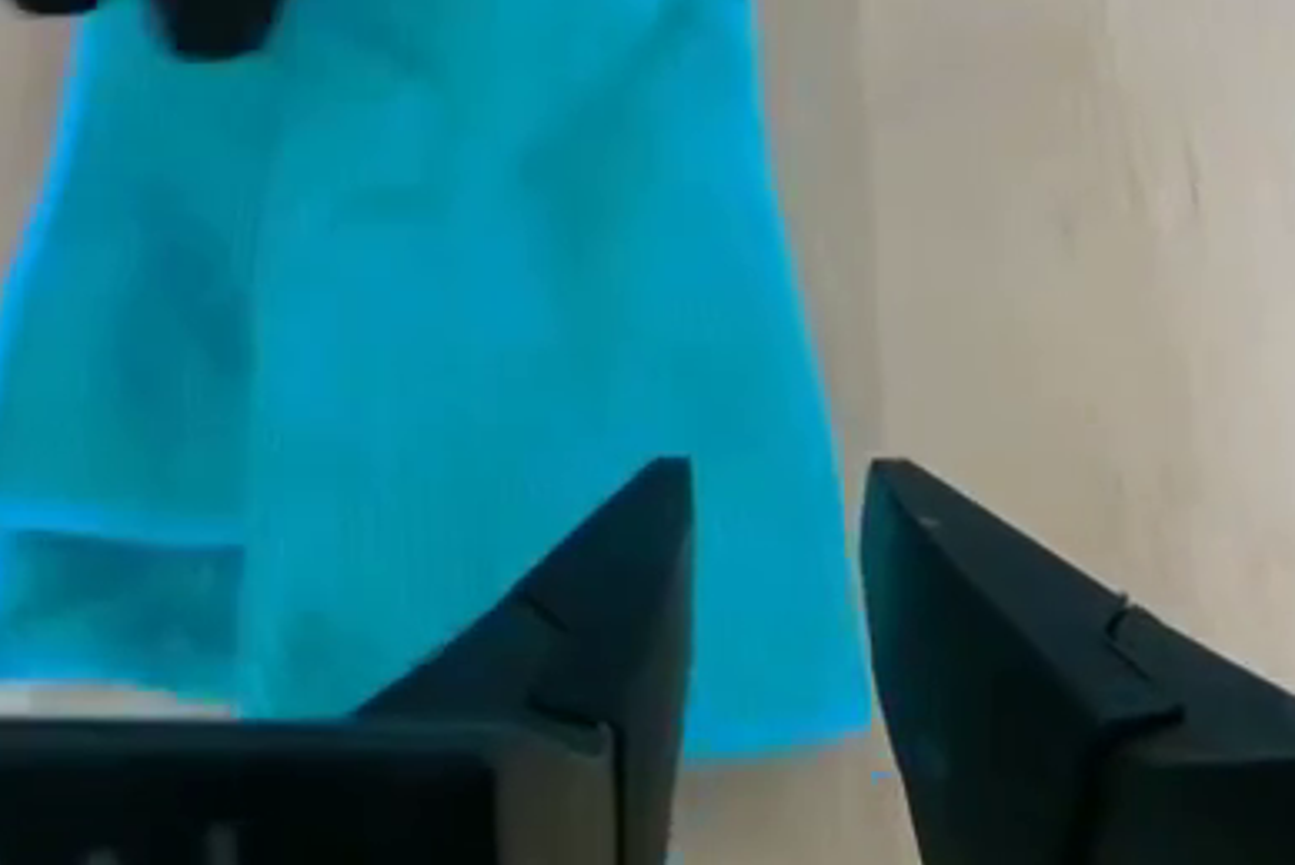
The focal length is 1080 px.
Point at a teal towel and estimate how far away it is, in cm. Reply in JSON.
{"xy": [402, 292], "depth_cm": 17.4}
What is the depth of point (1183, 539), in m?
0.17
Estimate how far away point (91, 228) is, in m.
0.18
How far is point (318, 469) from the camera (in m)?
0.16
